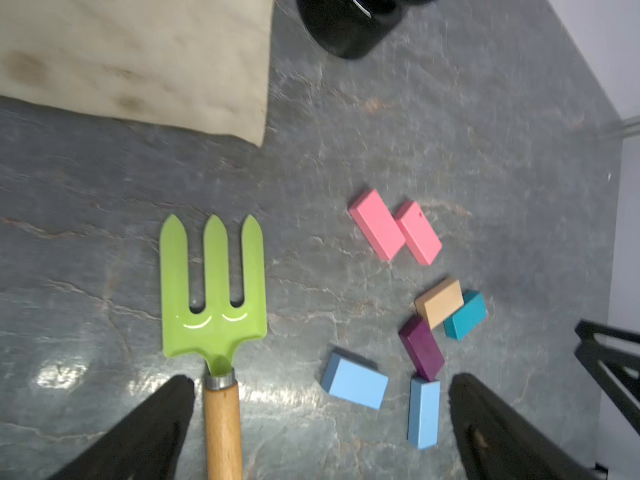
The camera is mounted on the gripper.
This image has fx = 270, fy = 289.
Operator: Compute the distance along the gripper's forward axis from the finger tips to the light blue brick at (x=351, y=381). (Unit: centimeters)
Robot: 9.4 cm ahead.
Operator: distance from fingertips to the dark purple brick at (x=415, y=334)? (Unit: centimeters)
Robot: The fingertips are 21.1 cm from the dark purple brick at (x=415, y=334).
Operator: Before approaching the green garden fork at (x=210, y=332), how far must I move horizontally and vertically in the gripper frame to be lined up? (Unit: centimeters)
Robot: The alignment correction needed for the green garden fork at (x=210, y=332) in the gripper's own frame is 7.4 cm left and 5.4 cm down.
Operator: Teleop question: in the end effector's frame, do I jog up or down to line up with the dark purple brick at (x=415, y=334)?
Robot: To aim directly at the dark purple brick at (x=415, y=334), the end effector must shift, in its own frame, down.
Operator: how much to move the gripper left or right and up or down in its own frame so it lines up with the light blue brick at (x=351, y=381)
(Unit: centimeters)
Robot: In the tool frame, pointing the fingers straight at the light blue brick at (x=351, y=381) calls for a shift of 3.2 cm right and 12.3 cm down.
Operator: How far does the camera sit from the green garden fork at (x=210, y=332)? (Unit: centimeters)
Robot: It's 18.9 cm away.
